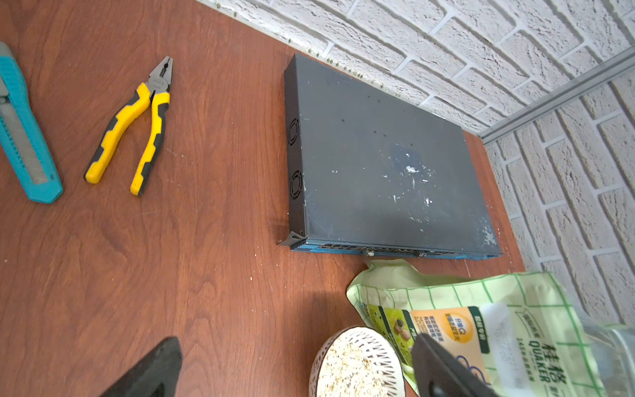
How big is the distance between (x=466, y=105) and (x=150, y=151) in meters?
0.741

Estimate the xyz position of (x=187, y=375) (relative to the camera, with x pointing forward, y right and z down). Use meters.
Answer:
(0.220, -0.123, 0.157)

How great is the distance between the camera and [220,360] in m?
0.238

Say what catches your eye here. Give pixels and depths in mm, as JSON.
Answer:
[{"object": "bowl", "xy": [320, 360], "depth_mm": 237}, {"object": "teal box cutter", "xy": [13, 121], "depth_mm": 207}]

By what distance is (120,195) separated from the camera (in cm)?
23.9

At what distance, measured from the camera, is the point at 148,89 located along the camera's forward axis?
0.274 m

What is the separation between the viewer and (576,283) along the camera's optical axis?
601 mm

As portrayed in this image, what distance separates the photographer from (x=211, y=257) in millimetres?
266

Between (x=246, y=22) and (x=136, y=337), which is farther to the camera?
(x=246, y=22)

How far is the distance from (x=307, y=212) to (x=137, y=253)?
0.600 ft

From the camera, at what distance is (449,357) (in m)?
0.081

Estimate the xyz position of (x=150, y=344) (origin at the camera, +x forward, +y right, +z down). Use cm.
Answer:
(21.3, -15.4, 12.6)

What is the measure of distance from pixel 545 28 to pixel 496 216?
370 mm

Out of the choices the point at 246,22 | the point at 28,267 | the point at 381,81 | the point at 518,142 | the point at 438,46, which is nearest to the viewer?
the point at 28,267

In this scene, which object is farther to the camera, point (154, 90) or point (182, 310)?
point (154, 90)

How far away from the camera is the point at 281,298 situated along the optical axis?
29.1 centimetres

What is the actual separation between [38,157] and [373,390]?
1.298 ft

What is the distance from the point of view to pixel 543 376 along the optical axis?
215 millimetres
